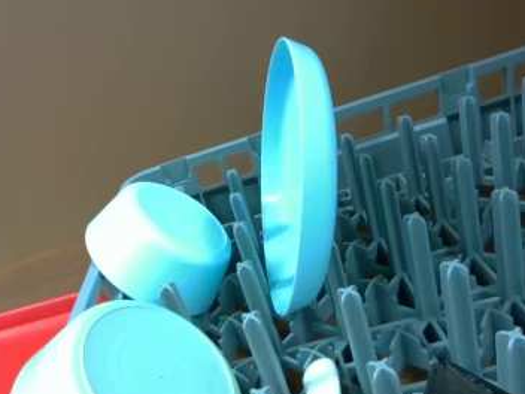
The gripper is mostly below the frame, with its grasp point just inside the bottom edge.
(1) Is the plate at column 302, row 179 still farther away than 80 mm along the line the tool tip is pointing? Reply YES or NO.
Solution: YES
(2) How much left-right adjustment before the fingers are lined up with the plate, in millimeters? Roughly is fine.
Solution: 56 mm right
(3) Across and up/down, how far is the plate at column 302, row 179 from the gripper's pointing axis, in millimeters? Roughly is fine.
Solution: 56 mm right; 22 mm down
